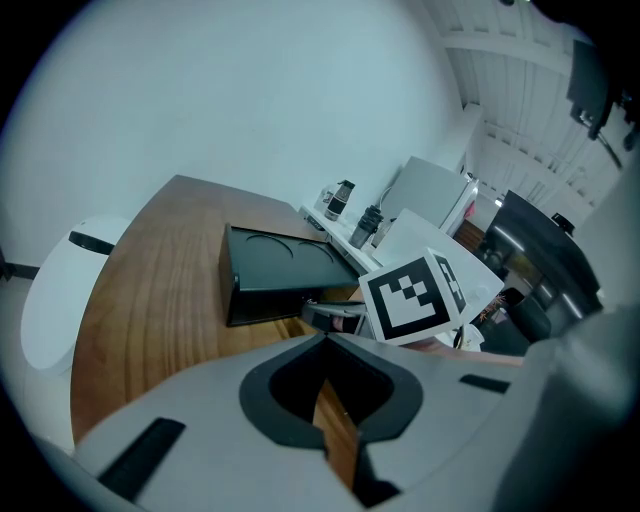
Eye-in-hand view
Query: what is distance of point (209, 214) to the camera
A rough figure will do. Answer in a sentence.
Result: The estimated depth of point (209, 214) from the camera is 14 in.
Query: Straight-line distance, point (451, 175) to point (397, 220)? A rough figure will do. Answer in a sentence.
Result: Between point (451, 175) and point (397, 220), the distance is 28 in.
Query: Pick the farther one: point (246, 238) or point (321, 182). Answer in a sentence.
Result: Given point (246, 238) and point (321, 182), the farther one from the lens is point (321, 182).
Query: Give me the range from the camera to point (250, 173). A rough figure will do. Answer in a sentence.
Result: Along the camera's viewing axis, point (250, 173) is 25 in out.
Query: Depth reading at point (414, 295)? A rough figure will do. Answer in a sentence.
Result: Point (414, 295) has a depth from the camera of 4 in.
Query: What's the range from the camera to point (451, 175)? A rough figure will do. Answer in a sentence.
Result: The distance from the camera to point (451, 175) comes out to 30 in.
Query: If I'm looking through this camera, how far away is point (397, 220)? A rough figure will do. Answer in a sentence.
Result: The depth of point (397, 220) is 22 in.
